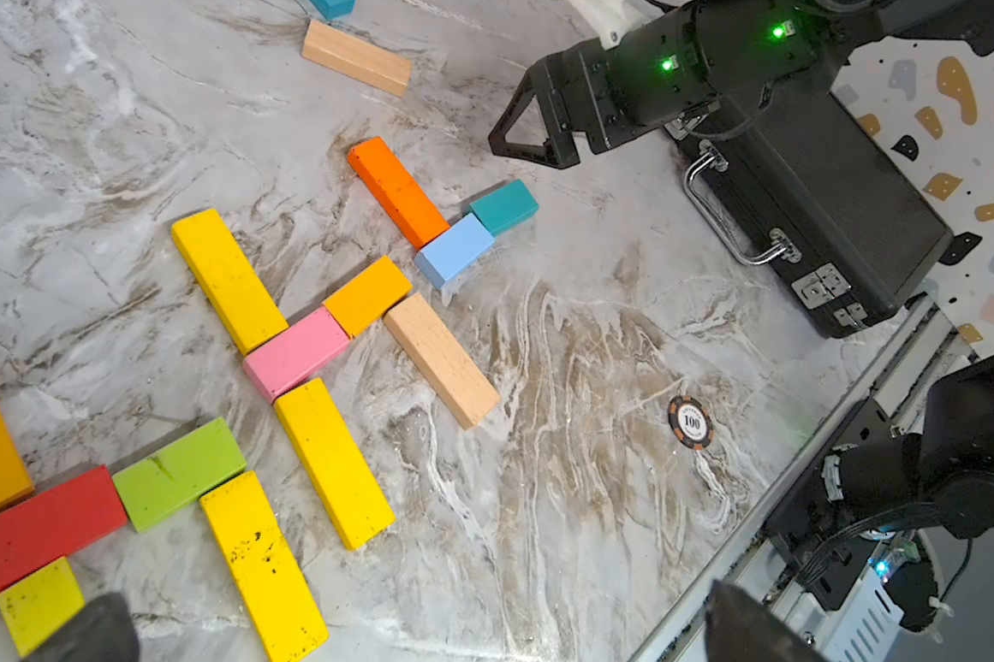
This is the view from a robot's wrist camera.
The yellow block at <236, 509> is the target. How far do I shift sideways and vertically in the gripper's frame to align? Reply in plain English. It's 95 millimeters left and 142 millimeters down in the gripper's frame.
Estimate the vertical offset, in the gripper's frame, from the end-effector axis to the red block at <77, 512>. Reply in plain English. For the arm to point straight at the red block at <77, 512>, its up/down shift in the end effector's frame is 124 millimeters down.
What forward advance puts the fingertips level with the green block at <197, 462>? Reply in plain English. Still 172 millimeters.
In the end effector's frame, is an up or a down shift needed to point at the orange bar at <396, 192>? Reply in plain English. For pointing at the orange bar at <396, 192>, the required vertical shift in gripper coordinates is down.
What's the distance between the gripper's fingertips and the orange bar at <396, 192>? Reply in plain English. My estimate: 354 millimeters.
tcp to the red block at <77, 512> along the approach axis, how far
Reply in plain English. Approximately 140 millimeters.
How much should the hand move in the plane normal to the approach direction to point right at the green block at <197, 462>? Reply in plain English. In the gripper's frame, pointing the fingers straight at the green block at <197, 462> calls for a shift of 117 millimeters left and 125 millimeters down.
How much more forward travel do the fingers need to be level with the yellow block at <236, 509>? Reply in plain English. Approx. 159 millimeters.
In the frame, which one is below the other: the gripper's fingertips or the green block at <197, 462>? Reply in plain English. The gripper's fingertips appear below the green block at <197, 462> in the frame.
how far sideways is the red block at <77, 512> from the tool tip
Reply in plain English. For the red block at <77, 512>: 163 millimeters left.
